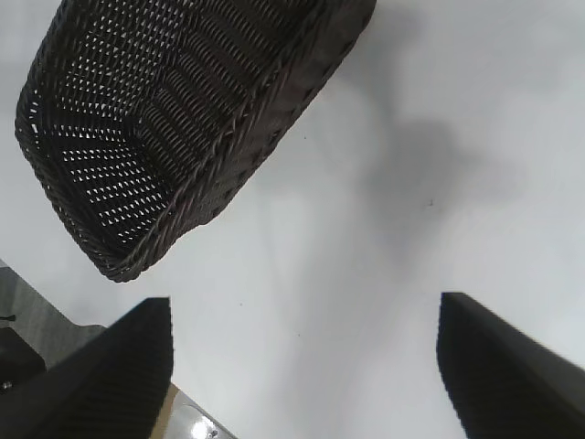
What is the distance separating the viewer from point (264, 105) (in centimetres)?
25.8

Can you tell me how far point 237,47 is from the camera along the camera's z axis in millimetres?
370

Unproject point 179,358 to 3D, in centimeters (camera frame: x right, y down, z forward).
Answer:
(-9.3, 12.0, 37.7)

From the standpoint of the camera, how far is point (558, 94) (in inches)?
10.59

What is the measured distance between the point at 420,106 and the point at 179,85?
0.20 metres

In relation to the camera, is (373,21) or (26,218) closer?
(373,21)

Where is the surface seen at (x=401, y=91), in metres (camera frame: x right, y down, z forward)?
(0.070, -0.077, 0.310)

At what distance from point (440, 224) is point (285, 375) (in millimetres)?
151

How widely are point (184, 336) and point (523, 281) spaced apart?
0.25 metres

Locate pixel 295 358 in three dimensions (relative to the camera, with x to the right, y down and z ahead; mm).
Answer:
(0, 105, 330)

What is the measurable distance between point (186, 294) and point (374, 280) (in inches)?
6.23

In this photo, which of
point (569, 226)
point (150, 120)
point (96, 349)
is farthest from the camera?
point (150, 120)

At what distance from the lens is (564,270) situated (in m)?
0.26

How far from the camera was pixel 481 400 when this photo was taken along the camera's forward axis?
0.10m

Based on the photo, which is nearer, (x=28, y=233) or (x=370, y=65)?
(x=370, y=65)

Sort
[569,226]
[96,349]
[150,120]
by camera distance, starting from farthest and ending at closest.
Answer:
[150,120]
[569,226]
[96,349]

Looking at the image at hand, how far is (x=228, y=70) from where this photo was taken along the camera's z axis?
14.66 inches

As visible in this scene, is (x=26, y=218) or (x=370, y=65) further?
(x=26, y=218)

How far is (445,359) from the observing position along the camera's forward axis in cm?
11.6

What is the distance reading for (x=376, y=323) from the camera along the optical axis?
306 millimetres

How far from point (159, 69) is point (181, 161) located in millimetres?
82

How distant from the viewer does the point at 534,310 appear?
26.6 cm

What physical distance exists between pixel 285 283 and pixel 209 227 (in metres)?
0.08
